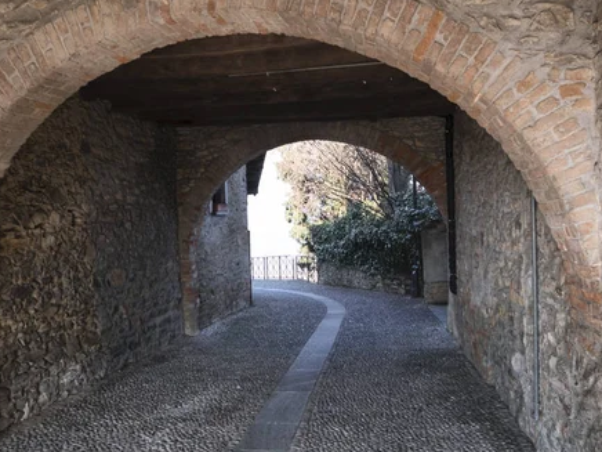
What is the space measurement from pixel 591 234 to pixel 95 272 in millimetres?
4817

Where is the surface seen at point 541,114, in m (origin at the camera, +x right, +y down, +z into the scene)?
(1.14, -0.53, 2.65)

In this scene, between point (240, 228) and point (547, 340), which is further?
point (240, 228)

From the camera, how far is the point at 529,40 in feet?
8.75

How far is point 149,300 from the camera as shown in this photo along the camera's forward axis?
7.19m

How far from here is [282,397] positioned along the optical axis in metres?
5.12

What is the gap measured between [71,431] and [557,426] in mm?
3545

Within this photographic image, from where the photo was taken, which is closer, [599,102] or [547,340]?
[599,102]

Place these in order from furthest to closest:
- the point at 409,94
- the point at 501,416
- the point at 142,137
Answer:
the point at 142,137 > the point at 409,94 > the point at 501,416

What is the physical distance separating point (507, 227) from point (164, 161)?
5.14 m

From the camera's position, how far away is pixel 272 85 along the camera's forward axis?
18.2 ft

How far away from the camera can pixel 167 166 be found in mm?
8131

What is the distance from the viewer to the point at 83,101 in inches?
228

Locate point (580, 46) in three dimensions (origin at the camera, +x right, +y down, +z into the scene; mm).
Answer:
(1308, -840, 2636)

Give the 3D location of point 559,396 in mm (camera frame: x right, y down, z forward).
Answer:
(1545, 1016, 3313)

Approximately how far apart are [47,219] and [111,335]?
163 cm

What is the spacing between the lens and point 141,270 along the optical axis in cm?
702

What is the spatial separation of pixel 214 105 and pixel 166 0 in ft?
10.9

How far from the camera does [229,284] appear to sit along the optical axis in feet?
35.3

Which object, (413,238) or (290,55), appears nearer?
(290,55)

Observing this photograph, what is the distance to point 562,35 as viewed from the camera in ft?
8.69

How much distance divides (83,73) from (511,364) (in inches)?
152

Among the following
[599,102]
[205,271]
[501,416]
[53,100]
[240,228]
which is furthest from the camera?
[240,228]
